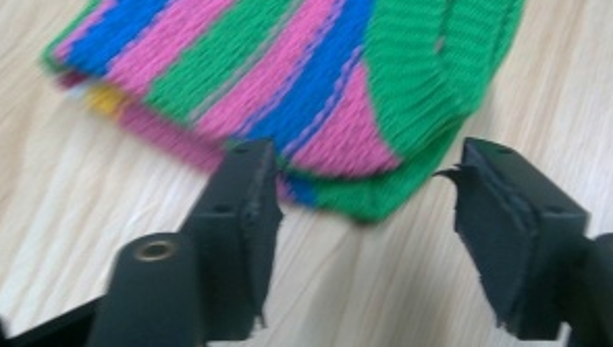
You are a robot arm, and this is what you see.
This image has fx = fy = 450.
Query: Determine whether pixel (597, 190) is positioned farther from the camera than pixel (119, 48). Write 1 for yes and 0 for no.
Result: 0
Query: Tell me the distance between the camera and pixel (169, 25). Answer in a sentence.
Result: From where the picture was taken, pixel (169, 25) is about 0.166 m away.
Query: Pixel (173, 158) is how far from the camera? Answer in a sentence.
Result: The distance between the camera and pixel (173, 158) comes out to 0.153 m.
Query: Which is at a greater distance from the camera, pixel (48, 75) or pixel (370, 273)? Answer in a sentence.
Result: From the camera's viewpoint, the farther of pixel (48, 75) and pixel (370, 273) is pixel (48, 75).
